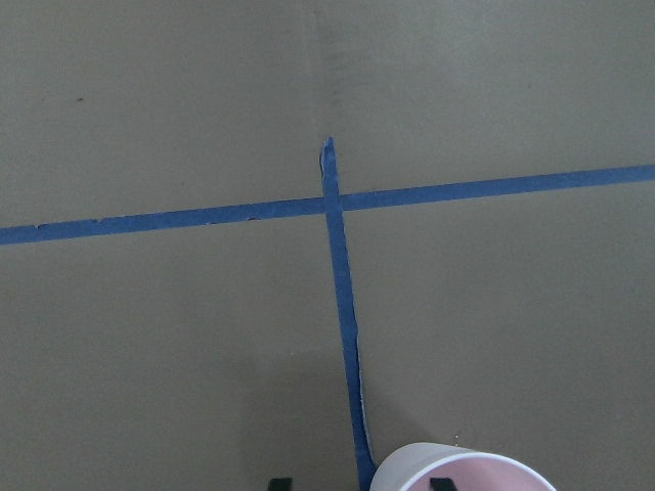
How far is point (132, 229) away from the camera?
27.0 cm

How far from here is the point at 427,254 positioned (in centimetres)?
27.5

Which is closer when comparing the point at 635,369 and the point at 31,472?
the point at 31,472

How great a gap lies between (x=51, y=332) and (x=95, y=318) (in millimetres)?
24

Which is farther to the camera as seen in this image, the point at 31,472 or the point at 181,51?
the point at 181,51

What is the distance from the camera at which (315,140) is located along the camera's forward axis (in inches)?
11.30

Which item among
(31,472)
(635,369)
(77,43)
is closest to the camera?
(31,472)

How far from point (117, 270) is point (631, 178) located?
31.0 centimetres

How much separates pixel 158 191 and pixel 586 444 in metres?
0.28

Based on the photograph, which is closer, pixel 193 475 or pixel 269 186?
pixel 193 475

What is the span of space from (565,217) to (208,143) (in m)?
0.22

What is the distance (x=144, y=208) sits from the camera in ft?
0.90

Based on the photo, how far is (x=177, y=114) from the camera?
28.6cm

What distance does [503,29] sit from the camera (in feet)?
1.02

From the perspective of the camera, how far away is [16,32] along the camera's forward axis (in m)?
0.29

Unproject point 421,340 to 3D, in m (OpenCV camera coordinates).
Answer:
(0.052, 0.051, 0.265)

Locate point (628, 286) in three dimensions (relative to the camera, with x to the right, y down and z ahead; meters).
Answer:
(0.175, 0.023, 0.277)

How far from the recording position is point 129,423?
0.814 feet

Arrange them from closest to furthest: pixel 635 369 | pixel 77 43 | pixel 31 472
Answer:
pixel 31 472 < pixel 635 369 < pixel 77 43

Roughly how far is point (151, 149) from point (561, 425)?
0.913 feet

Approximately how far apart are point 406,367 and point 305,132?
0.15 m

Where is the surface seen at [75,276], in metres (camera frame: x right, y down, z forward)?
(-0.140, 0.016, 0.263)

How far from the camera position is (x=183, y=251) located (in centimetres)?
26.9
